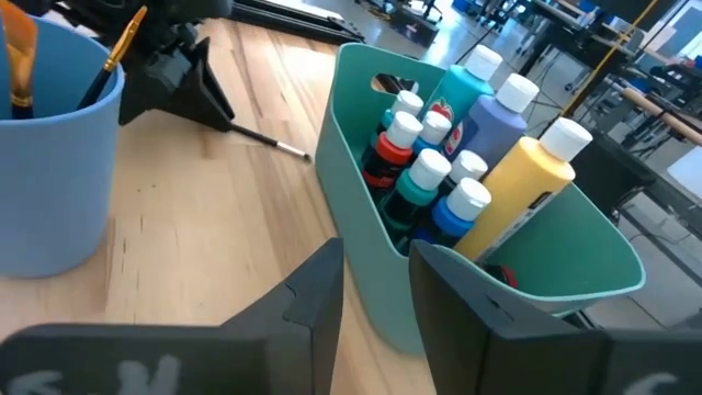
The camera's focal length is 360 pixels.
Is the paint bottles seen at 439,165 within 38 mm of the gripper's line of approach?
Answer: Nope
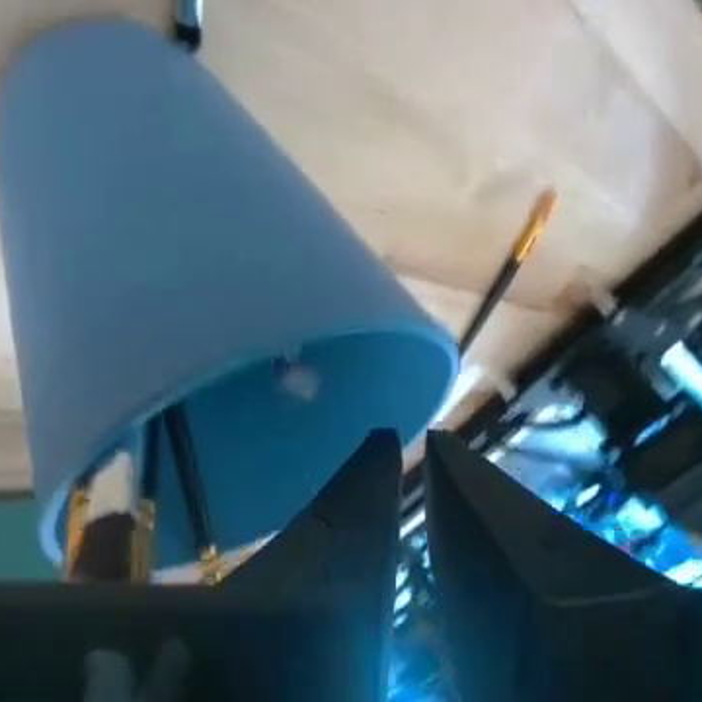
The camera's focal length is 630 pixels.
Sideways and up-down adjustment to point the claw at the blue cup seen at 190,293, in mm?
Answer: Left by 37 mm and up by 30 mm
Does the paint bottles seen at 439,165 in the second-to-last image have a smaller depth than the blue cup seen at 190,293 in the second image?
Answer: Nope
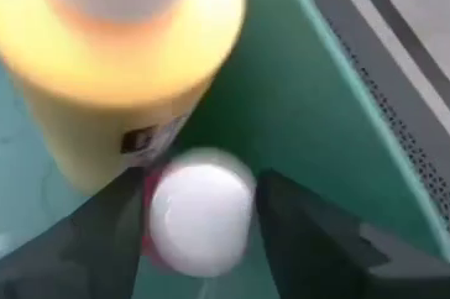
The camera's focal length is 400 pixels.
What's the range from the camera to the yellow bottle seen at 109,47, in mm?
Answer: Roughly 67 mm
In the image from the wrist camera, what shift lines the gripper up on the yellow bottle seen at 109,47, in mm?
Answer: Left by 20 mm and up by 44 mm
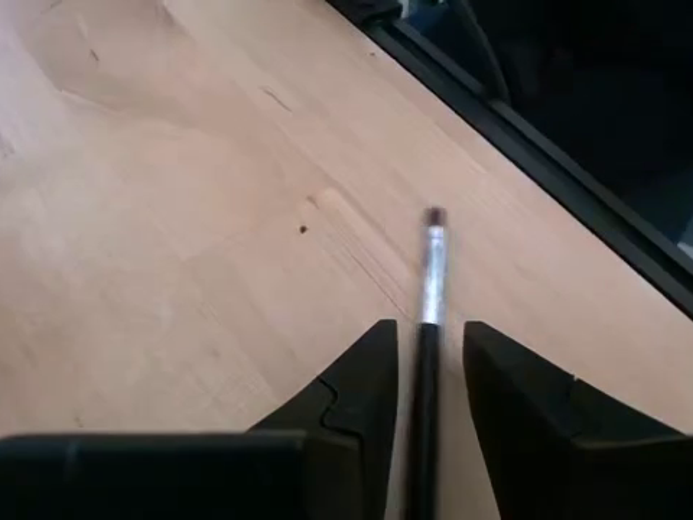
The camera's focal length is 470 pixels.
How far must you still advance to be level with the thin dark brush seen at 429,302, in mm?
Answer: Roughly 13 mm
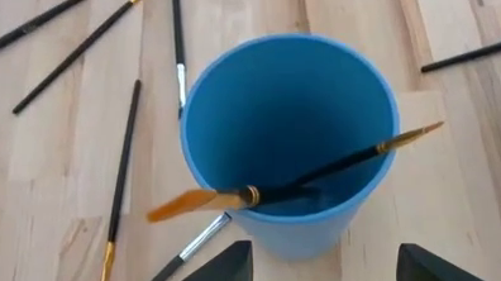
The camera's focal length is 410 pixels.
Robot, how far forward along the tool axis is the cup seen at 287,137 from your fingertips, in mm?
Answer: Roughly 131 mm
